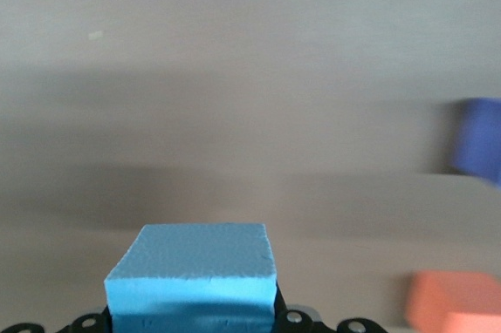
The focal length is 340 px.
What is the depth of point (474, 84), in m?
0.268
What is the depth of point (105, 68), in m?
0.283
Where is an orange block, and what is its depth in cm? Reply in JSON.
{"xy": [453, 309], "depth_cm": 28.0}
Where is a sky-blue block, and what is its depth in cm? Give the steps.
Location: (191, 288)
Opposite edges: (107, 297), (274, 297)
Span in pixels = 274 - 107 = 167 px
True span ≈ 5.5 cm
Distance = focal length · true span / span in pixels = 340 · 5.5 / 167 = 11.2 cm
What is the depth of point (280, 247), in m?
0.327
